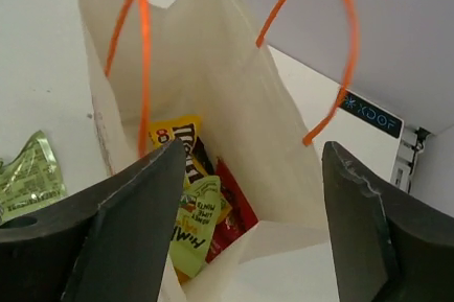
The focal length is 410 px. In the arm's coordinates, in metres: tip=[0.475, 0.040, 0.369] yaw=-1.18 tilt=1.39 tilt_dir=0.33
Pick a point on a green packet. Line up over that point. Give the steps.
Green packet: at (22, 187)
Where the gripper would land: (161, 265)
Offset right in the picture ≈ -0.153 m
Offset up in the picture ≈ 0.067 m
Picture right, in the arm's axes = (cos(yaw), sin(yaw)) = (cos(-1.18), sin(-1.18)) = (0.381, -0.925)
Picture up, in the arm's axes = (-sin(yaw), cos(yaw)) = (0.925, 0.381)
Move = offset right × picture right + offset up × picture up = -0.153 × (0.381, -0.925) + 0.067 × (0.925, 0.381) = (0.004, 0.167) m
New position = tip + move = (0.475, 0.040) + (0.004, 0.167) = (0.479, 0.207) m
Distance to move = √(0.004² + 0.167²) = 0.167 m
Lined up to begin with (within 0.02 m)? 0.167 ≥ 0.02, so no
